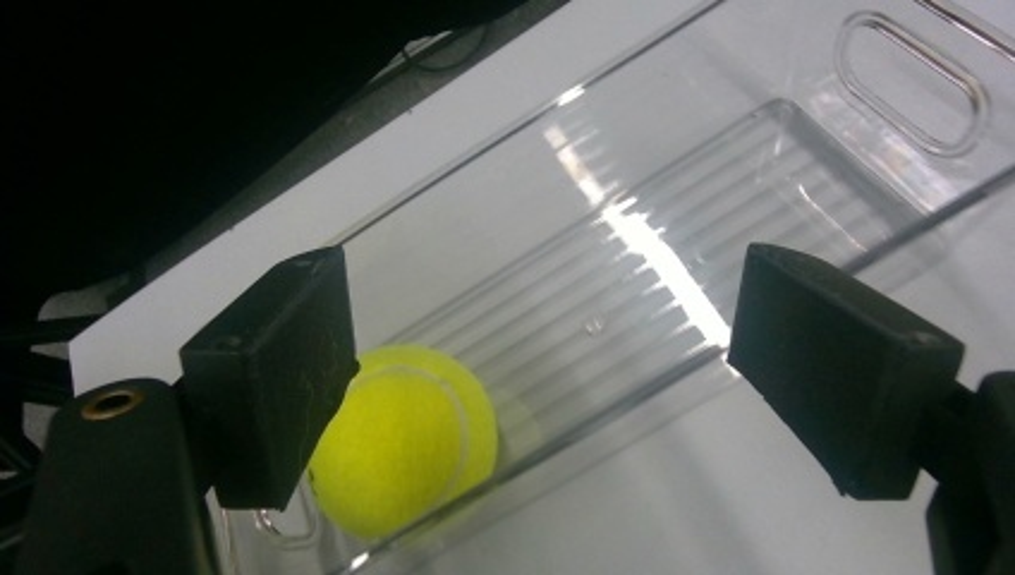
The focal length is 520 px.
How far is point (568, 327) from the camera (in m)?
0.220
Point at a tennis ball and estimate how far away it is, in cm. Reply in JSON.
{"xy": [408, 446], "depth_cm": 15.8}
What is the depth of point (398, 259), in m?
0.262
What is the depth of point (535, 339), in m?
0.222
